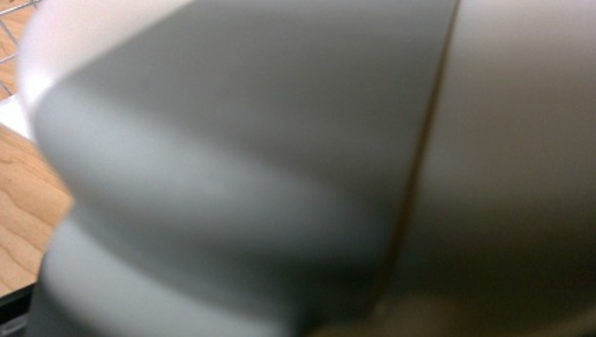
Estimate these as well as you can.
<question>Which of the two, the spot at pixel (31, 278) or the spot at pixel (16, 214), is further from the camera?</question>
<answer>spot at pixel (16, 214)</answer>
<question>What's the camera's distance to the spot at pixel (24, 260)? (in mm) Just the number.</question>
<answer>157</answer>
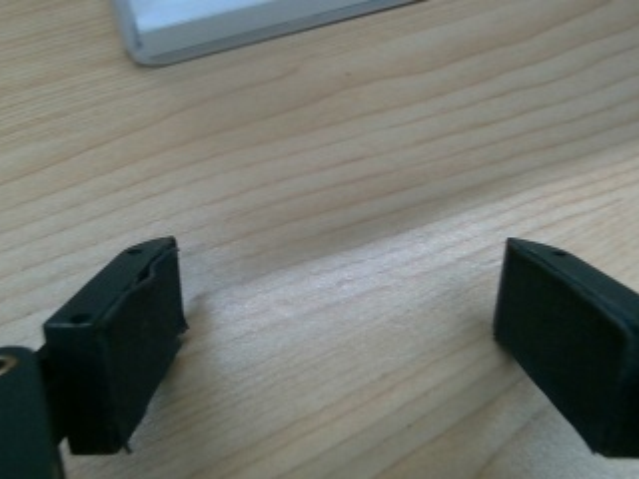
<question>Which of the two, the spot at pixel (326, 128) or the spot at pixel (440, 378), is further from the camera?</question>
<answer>spot at pixel (326, 128)</answer>
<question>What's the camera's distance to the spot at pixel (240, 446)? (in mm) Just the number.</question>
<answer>91</answer>
